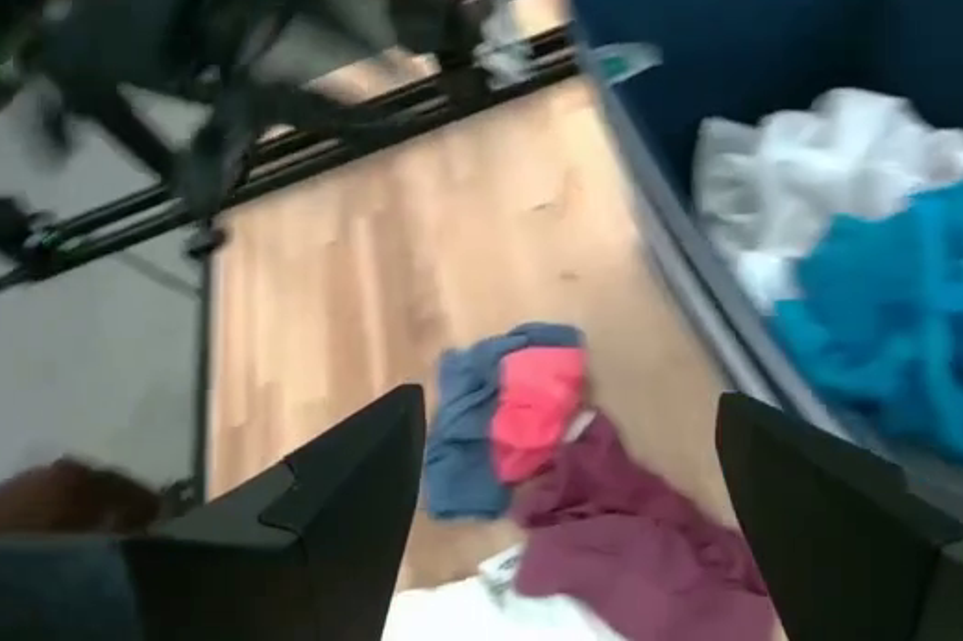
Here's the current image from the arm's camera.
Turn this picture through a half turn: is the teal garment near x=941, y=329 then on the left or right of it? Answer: Left.
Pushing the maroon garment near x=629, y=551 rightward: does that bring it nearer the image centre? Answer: No.
